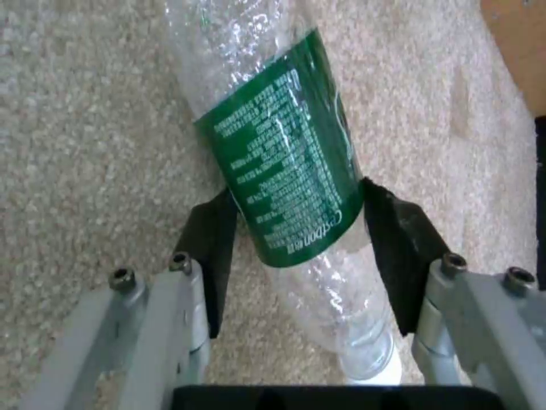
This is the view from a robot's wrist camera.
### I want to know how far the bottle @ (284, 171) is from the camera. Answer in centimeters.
I'd say 11 cm.

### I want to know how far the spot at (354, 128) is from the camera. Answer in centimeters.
I'd say 20 cm.

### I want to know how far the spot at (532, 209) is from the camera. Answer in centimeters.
I'd say 49 cm.

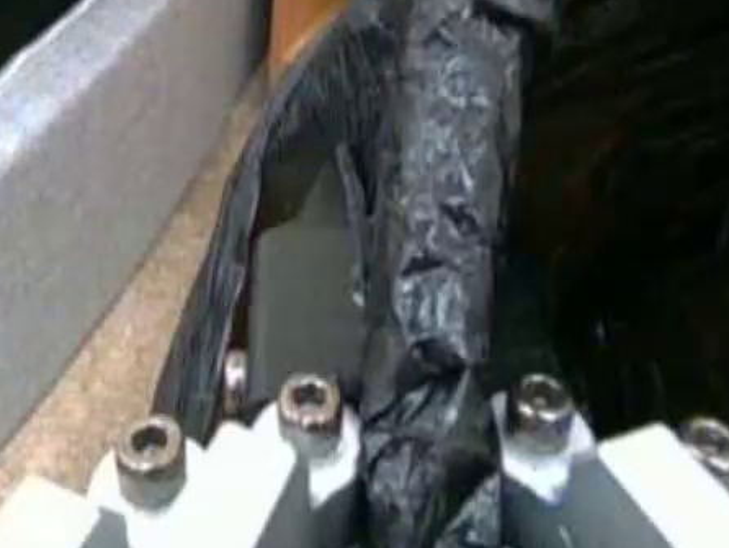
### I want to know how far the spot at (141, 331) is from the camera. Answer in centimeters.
I'd say 61 cm.

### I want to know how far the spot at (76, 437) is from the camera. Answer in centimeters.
I'd say 55 cm.

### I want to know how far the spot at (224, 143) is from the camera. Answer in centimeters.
I'd say 73 cm.

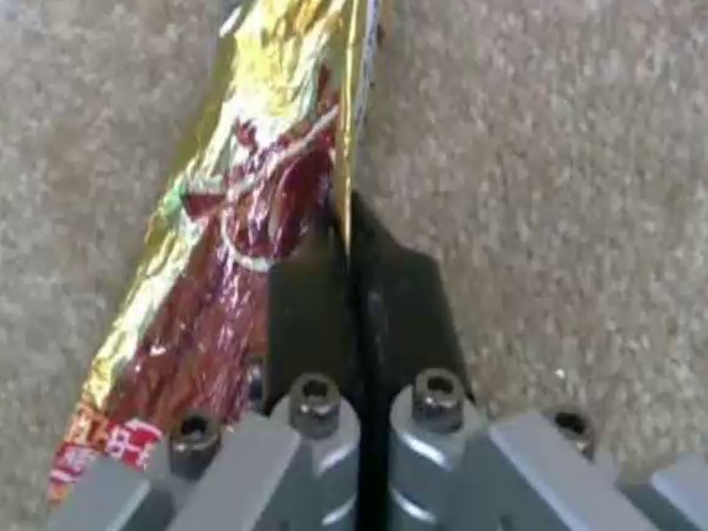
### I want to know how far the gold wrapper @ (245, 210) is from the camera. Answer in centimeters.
I'd say 13 cm.

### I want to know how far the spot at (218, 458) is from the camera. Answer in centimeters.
I'd say 8 cm.

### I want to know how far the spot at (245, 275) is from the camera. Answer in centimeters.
I'd say 13 cm.

